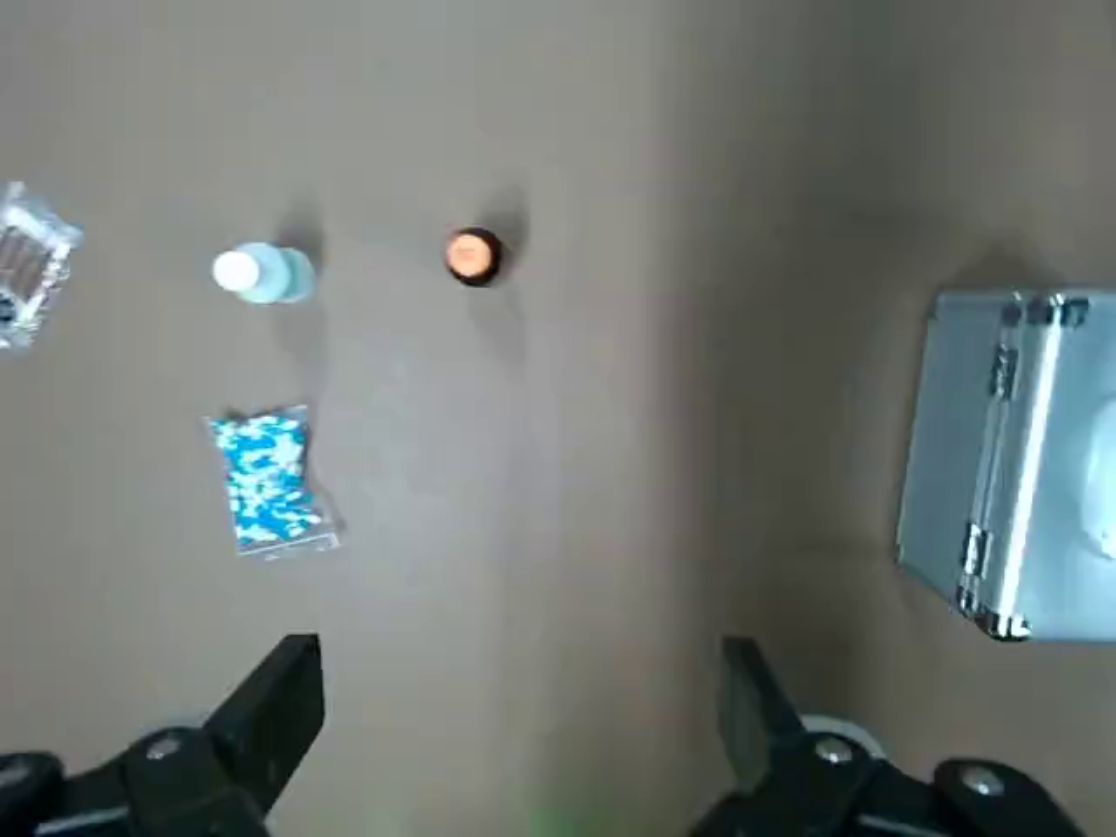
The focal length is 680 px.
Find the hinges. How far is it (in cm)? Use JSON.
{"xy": [1003, 374], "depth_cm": 48.2}
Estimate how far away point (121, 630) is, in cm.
64.8
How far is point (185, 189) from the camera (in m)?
0.571
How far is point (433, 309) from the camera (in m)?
0.590
